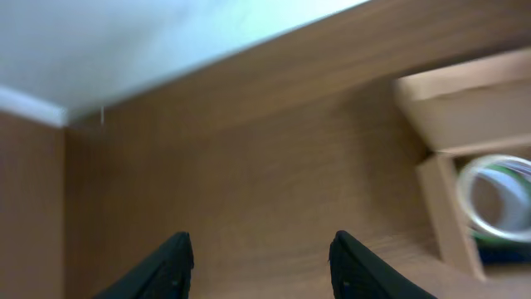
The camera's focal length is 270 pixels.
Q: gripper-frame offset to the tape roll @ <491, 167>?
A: 26.6 cm to the right, 8.4 cm down and 20.4 cm forward
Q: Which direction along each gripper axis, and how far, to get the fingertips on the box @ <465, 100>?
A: 28.6 cm to the right, 3.1 cm down and 30.4 cm forward
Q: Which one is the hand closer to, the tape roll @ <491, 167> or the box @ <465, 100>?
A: The tape roll
